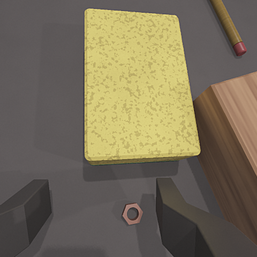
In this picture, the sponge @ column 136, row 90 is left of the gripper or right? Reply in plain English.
Right!

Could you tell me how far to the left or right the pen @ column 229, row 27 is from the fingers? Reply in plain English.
From here, 12.0 cm right.

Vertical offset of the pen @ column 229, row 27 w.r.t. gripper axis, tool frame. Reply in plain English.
Go 13.2 cm up.

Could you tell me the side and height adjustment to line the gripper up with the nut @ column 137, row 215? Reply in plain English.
Just 2.3 cm right and 2.3 cm down.

